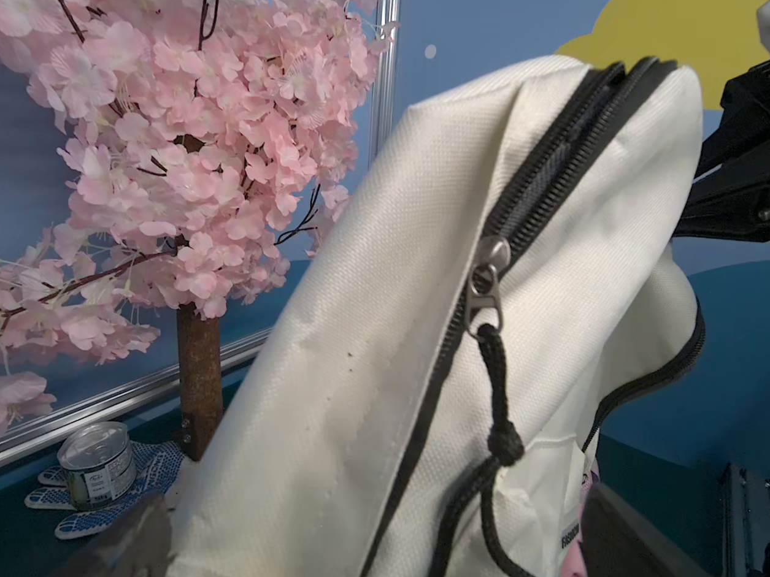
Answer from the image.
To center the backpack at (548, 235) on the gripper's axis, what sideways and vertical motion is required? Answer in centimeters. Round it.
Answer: 6cm to the right, 3cm up
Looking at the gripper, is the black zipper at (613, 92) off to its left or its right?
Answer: right
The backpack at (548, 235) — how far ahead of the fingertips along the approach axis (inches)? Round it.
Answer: 2in
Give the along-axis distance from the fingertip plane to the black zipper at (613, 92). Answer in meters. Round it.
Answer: 0.08m
